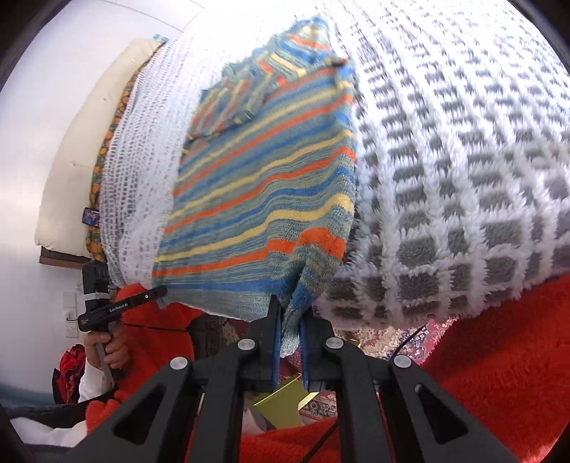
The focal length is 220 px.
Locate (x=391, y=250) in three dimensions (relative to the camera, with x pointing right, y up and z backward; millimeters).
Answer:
(56, -4, -113)

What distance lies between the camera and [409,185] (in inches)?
4.64

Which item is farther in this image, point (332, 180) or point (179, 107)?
point (179, 107)

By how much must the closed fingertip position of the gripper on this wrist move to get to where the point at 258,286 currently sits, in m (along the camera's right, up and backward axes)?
(-0.022, 0.007, -0.022)

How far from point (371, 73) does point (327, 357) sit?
10.22 inches

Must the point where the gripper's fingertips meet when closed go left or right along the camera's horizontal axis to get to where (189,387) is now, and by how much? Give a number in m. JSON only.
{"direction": "left", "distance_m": 0.035}

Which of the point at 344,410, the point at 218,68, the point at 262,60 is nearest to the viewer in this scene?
the point at 344,410

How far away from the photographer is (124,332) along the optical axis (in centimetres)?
24.7

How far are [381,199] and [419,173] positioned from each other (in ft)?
0.103

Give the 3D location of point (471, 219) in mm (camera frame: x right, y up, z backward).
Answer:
(97, 13, -87)

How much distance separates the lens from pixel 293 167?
0.167m

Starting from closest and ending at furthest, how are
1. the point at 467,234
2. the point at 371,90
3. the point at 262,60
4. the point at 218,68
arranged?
the point at 467,234
the point at 371,90
the point at 262,60
the point at 218,68

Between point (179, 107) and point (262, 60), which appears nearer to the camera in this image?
point (262, 60)

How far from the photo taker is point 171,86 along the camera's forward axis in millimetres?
793

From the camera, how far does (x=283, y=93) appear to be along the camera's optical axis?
230 millimetres

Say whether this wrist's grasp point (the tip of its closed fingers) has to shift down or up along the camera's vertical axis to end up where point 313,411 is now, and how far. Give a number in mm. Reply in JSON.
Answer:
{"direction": "down", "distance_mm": 454}

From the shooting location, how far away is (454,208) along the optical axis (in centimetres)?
9.7

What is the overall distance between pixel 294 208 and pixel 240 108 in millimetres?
219

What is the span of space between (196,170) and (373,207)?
339mm

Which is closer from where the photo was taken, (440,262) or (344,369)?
(344,369)

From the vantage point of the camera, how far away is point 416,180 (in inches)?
4.58

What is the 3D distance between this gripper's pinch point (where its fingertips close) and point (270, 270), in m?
0.027

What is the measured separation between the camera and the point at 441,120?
0.121 m

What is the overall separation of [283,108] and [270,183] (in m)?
0.109

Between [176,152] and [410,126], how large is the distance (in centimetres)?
63.3

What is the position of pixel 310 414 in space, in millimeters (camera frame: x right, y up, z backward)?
(64, -503, -510)

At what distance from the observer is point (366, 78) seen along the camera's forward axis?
174 millimetres
